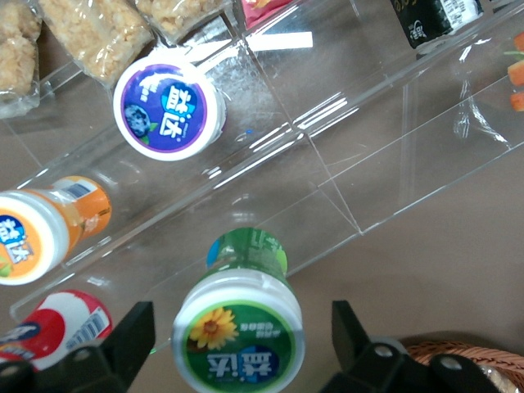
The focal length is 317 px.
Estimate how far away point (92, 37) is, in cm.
27.9
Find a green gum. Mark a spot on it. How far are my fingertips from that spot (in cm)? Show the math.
Where the fingertips would meet: pixel (245, 305), depth ≈ 15.5 cm
Green gum: pixel (238, 331), depth ≈ 12.4 cm
Ahead = object depth - fingertip depth = 12.4 - 15.5 = -3.1 cm
Right of the fingertips ≈ -0.1 cm
Down from the fingertips ≈ 0.0 cm
Straight-line distance = sqrt(ahead^2 + right^2 + down^2) = sqrt((-3.1)^2 + (-0.1)^2 + 0.0^2) = 3.1 cm
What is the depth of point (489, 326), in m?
0.39
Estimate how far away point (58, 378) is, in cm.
8.9
